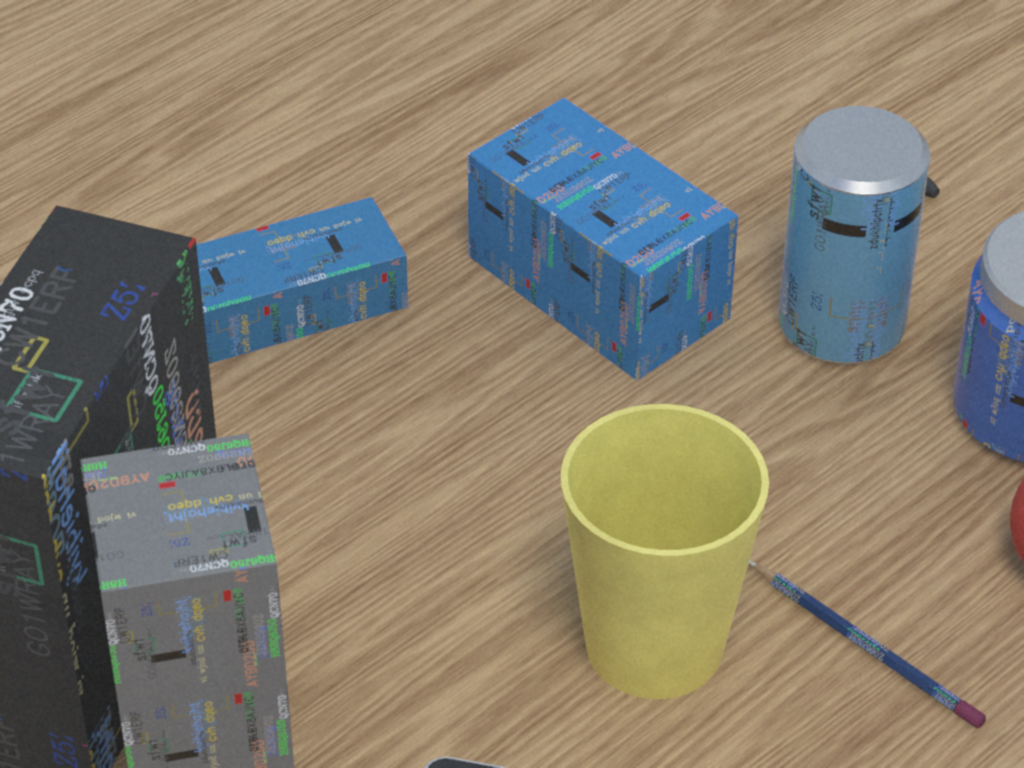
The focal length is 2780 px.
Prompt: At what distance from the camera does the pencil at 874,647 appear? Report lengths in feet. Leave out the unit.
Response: 4.2

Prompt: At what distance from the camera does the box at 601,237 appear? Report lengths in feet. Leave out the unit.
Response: 4.5

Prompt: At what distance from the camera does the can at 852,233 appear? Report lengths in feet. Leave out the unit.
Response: 4.4

